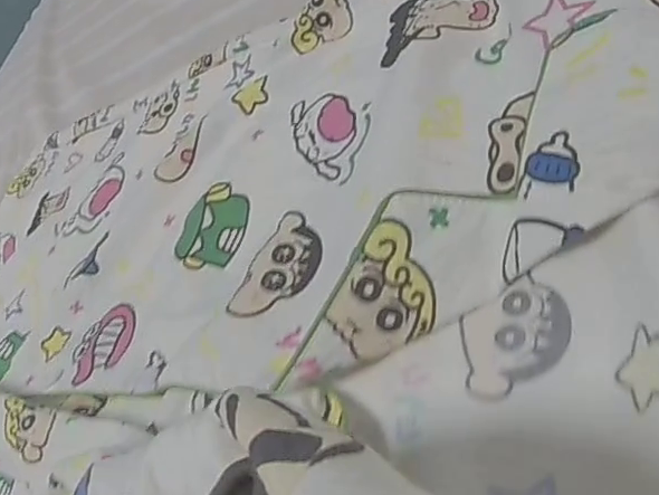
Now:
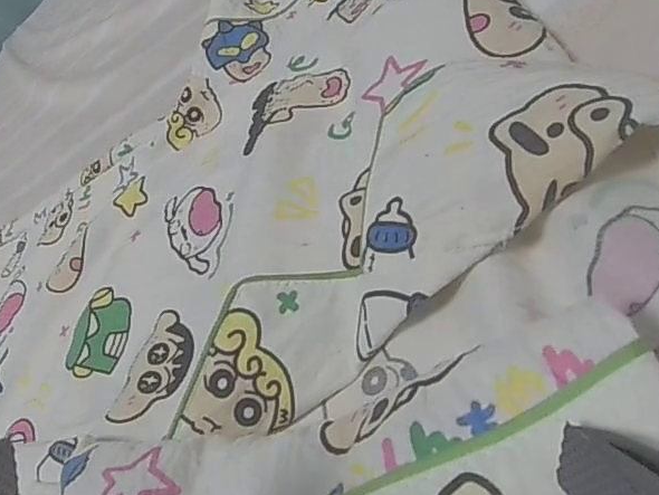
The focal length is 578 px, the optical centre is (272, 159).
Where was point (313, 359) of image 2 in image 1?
[457, 275]
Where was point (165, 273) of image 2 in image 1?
[290, 174]
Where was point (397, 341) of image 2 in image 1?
[544, 268]
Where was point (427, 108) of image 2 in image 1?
[599, 49]
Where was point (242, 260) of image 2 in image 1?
[382, 171]
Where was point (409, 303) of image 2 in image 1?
[565, 233]
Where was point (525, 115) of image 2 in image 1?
out of view
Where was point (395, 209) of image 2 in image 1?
[560, 142]
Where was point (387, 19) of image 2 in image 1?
out of view
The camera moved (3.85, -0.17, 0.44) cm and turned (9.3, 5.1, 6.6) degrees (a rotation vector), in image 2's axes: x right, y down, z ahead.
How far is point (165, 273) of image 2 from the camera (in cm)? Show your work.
Match in image 1: (290, 174)
Lens distortion: small
With the camera's turn undone = (290, 174) rotated by (-9.3, -5.1, -6.6) degrees = (245, 270)
Shift in x = 245 − 165 = 80 px
Pixels from centre = 245 − 272 = -27 px
Depth = (focal length × move right − pixels from centre × move ahead) / shift = (578 × 3.85 − (-27) × 0.44) / 80 = (2225.3 − (-11.88)) / 80 = 2237.18 / 80 = 28.0 cm
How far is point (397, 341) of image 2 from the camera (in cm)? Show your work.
Match in image 1: (544, 268)
Lens distortion: too large to triangulate
Depth ≈ 16.8 cm
